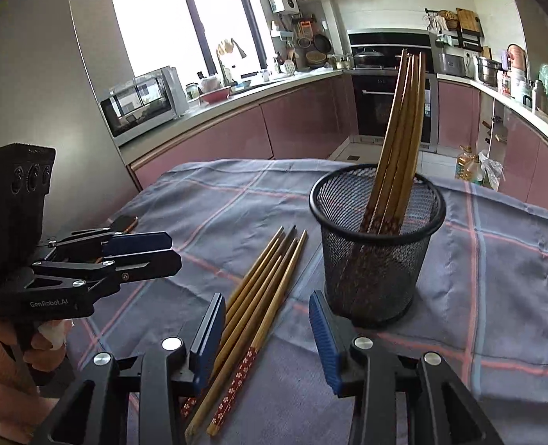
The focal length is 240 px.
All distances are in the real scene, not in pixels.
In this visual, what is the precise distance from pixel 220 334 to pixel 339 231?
0.255ft

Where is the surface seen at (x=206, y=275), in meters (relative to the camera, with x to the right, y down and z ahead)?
(-0.074, 0.057, 0.250)

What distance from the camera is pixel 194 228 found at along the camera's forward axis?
32.7 centimetres

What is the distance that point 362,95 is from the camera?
195.8 cm

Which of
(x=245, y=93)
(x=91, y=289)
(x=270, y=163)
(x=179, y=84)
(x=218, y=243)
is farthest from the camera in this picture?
(x=245, y=93)

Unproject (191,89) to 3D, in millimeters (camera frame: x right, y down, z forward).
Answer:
(-527, -888, 1344)

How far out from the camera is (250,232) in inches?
11.56

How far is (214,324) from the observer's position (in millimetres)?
93

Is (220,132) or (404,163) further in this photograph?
(220,132)

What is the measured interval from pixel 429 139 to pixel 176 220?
7.680 feet

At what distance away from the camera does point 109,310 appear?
232 millimetres

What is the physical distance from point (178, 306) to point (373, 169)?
22.2cm

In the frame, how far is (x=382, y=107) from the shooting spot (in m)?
1.933

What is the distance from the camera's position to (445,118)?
1610 millimetres

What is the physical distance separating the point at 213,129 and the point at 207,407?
946 mm

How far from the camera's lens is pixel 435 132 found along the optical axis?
1.755 metres

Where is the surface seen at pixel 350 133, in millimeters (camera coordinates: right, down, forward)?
(793, -937, 2299)

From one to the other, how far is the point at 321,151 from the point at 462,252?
172.6 cm

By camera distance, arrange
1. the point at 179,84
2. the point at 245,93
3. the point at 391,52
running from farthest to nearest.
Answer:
the point at 391,52, the point at 245,93, the point at 179,84

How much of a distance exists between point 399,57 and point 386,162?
241.0 centimetres

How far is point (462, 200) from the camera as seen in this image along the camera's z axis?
24.0 cm

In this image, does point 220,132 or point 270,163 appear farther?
point 220,132

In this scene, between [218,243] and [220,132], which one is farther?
[220,132]
